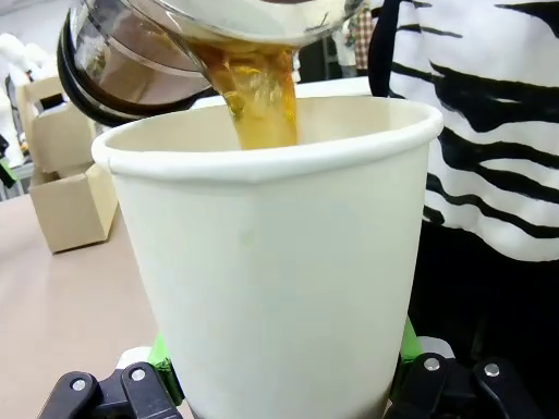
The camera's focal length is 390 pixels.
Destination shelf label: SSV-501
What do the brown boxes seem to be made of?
They seem to be made of cardboard.
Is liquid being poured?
Yes, an amber-brown liquid is being poured.
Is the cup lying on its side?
No, it's upright.
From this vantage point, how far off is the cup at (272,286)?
66 mm
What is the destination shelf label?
The destination shelf label is SSV-501.
